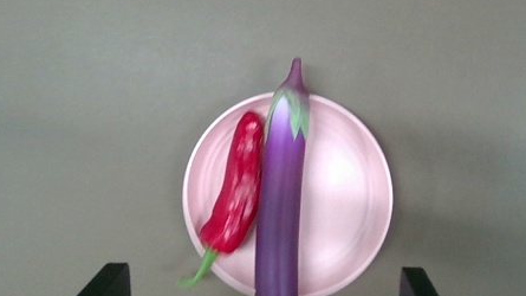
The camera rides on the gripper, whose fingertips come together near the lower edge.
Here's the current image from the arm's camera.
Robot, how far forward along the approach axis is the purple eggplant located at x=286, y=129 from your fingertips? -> 9 inches
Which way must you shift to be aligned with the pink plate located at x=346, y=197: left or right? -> Right
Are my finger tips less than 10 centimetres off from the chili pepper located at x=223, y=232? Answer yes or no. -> No
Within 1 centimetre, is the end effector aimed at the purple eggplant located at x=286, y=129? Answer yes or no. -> No
